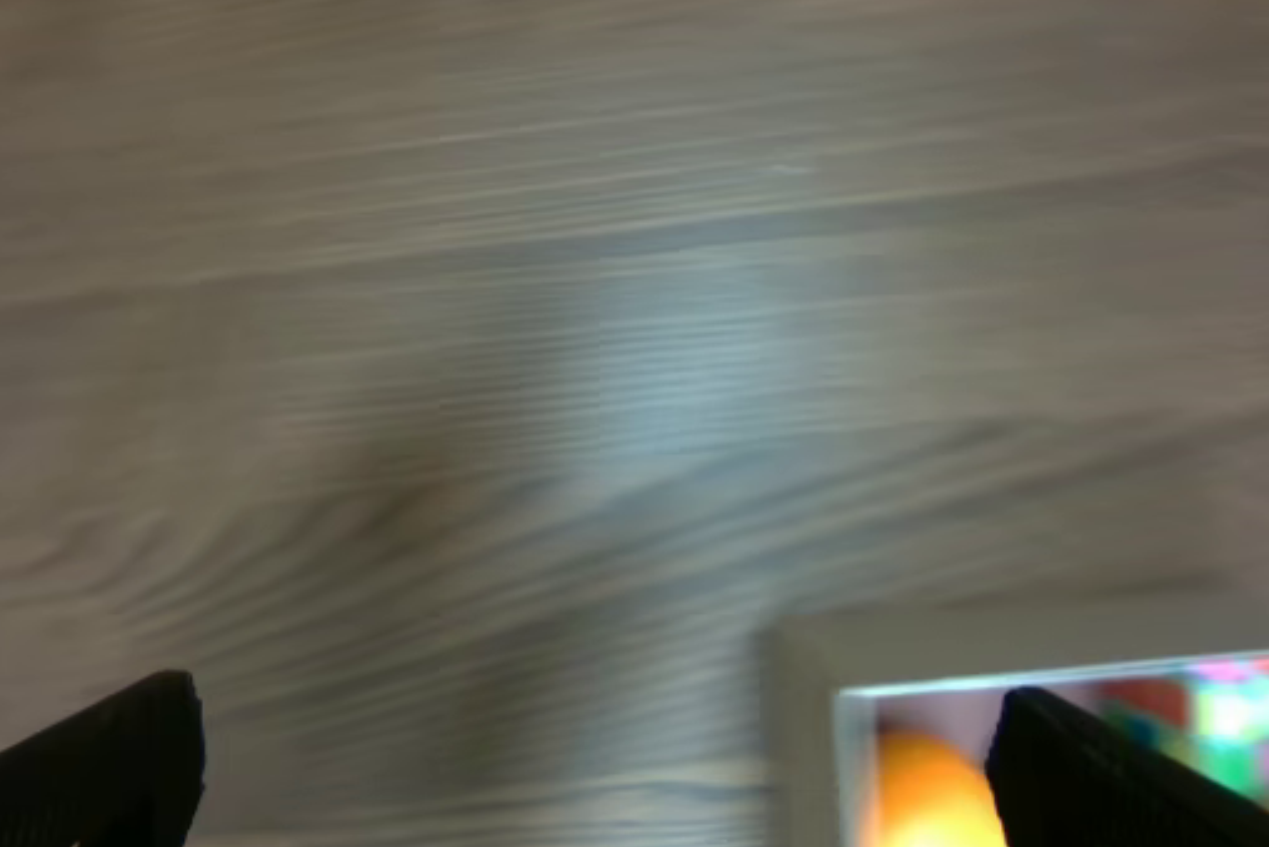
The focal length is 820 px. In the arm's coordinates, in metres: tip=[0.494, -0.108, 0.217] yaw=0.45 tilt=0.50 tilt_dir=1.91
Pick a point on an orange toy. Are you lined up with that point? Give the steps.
Orange toy: pixel (930, 823)
Spot straight below the gripper: (567, 535)
Gap right in the picture ≈ 0.119 m
Gap up in the picture ≈ -0.087 m
Picture right, in the arm's axes = (cos(yaw), sin(yaw)) = (cos(0.45), sin(0.45)) = (0.900, 0.435)
Picture up, in the arm's axes = (-sin(yaw), cos(yaw)) = (-0.435, 0.900)
Move = gap right * picture right + gap up * picture up = 0.119 * (0.900, 0.435) + (-0.087) * (-0.435, 0.900) = (0.145, -0.027) m
Goal = tip + move = (0.494, -0.108) + (0.145, -0.027) = (0.639, -0.135) m
Distance to move = sqrt(0.145^2 + (-0.027)^2) = 0.147 m
Lined up (within 0.02 m)? 0.147 >= 0.02, so no
